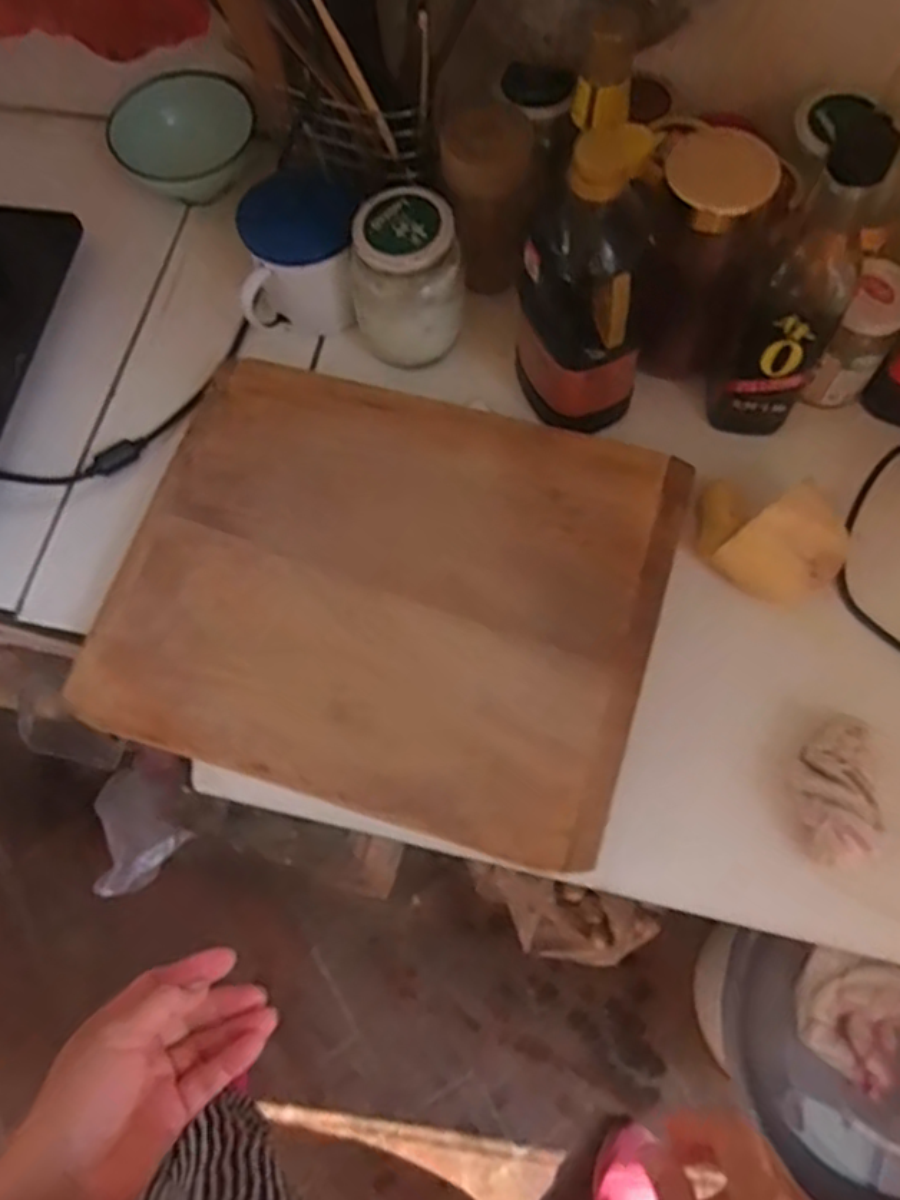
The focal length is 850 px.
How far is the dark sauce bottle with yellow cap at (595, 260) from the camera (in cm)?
56.6
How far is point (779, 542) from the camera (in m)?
0.578
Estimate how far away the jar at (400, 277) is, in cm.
65.1
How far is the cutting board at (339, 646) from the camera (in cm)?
59.4
